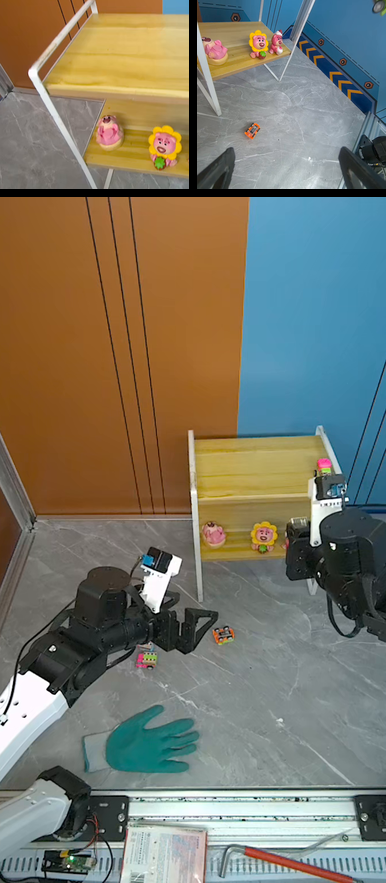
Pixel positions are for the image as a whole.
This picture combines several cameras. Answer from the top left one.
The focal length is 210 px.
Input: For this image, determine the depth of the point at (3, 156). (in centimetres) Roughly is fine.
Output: roughly 68 cm
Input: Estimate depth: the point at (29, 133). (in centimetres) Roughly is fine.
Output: roughly 71 cm
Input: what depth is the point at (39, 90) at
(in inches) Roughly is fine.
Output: roughly 11 in
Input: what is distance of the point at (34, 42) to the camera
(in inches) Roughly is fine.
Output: roughly 29 in
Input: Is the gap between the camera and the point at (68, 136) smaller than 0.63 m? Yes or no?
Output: yes
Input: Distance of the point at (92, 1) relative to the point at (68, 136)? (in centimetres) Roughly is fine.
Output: roughly 23 cm
